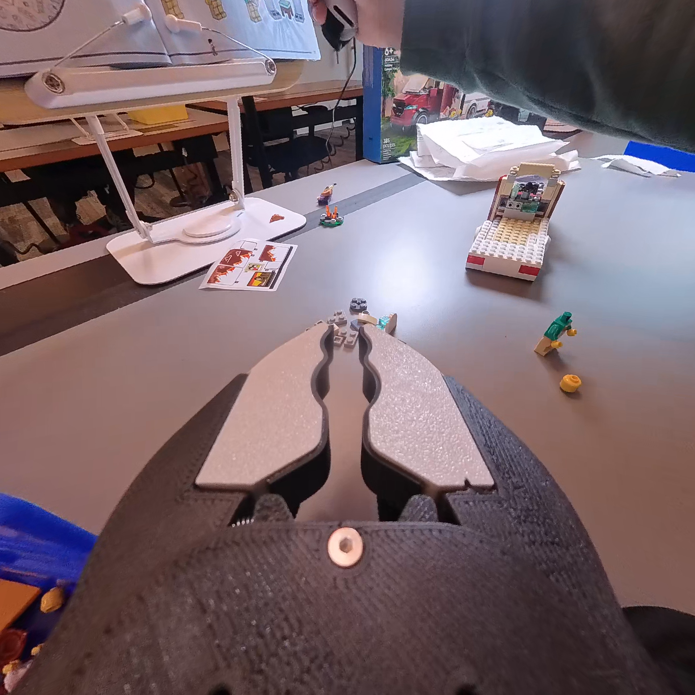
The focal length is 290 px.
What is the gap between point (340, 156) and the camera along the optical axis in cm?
276.4

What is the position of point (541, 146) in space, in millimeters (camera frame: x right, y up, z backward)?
(313, 325, -471)

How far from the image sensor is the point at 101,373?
225mm

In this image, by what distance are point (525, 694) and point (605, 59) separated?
1.259ft

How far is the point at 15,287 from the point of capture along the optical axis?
0.319m

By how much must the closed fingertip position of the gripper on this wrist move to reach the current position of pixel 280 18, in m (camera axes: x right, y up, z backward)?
(-0.070, 0.336, -0.162)

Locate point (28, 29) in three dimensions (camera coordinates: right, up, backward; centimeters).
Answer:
(-21.4, 21.4, -19.6)

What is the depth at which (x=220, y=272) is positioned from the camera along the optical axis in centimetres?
31.6

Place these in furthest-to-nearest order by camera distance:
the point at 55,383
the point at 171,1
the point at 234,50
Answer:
the point at 234,50 → the point at 171,1 → the point at 55,383

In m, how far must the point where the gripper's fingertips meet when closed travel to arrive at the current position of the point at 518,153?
0.516

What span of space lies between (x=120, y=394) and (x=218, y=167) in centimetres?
228.6

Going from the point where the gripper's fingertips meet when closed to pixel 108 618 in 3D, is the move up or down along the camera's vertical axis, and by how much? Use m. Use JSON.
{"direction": "down", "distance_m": 0.048}

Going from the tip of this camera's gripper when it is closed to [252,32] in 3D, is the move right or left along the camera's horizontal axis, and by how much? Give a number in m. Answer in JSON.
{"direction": "left", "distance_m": 0.092}

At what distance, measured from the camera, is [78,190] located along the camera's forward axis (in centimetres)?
122.1

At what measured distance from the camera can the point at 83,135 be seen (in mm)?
1160

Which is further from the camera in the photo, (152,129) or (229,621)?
(152,129)

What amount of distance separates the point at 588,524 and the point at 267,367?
17.0cm

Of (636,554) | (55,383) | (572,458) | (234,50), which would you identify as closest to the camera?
(636,554)

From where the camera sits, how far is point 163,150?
1453 mm

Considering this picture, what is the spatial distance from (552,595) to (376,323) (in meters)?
0.214

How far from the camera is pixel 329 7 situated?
0.834 ft

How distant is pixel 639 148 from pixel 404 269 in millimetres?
641

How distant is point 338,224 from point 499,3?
9.30 inches

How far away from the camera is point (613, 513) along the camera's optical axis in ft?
0.473

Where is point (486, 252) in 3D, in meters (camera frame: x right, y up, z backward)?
(0.136, 0.093, -0.284)

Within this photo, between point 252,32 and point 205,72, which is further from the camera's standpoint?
point 252,32

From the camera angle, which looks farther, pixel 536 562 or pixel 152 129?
pixel 152 129
